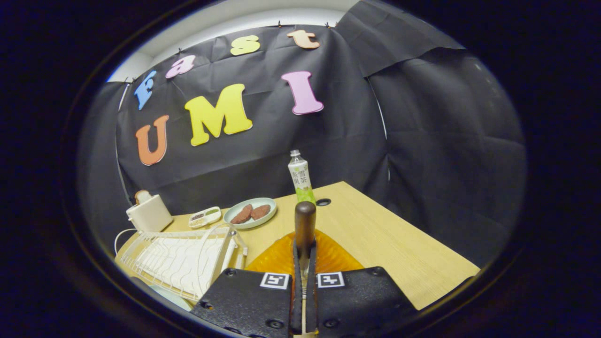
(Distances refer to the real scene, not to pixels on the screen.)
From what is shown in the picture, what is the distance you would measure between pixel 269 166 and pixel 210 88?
62.6cm

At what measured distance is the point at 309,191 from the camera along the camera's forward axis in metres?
0.46

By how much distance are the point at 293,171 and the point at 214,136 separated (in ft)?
1.64

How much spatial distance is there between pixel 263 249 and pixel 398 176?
81.5 cm

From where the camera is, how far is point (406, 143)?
639 mm

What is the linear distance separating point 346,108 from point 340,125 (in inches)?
4.93

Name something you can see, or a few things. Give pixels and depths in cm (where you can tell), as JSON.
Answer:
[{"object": "white wire dish rack", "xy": [183, 258]}, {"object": "drink bottle", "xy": [300, 177], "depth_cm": 44.3}, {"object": "small divided tray", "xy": [205, 217], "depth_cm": 51.0}, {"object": "cream-coloured toaster", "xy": [149, 212]}, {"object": "spoon", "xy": [305, 230], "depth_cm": 9.8}, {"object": "pale green dish", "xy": [250, 212], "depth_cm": 49.3}]

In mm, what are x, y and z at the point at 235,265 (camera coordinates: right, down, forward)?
(-152, 234, 244)

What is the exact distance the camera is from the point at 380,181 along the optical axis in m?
0.85

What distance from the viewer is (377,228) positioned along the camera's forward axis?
0.29 meters

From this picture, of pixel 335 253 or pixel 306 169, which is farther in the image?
pixel 306 169

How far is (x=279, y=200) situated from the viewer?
0.60 metres

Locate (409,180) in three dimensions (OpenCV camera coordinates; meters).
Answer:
(0.572, 0.054, 0.681)

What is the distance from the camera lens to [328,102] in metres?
0.72

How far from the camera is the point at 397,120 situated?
2.109 feet

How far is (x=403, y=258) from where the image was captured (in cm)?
18.0

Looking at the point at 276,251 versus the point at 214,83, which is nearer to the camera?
the point at 276,251
